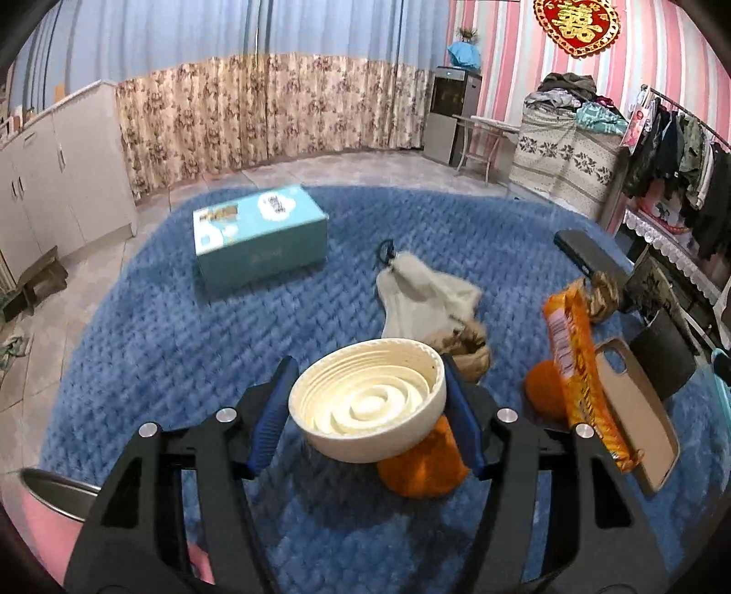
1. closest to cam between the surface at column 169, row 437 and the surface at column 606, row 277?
The surface at column 169, row 437 is closest.
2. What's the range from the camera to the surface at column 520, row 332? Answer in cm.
Roughly 20 cm from the viewpoint.
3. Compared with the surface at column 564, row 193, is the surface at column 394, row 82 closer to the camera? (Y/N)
N
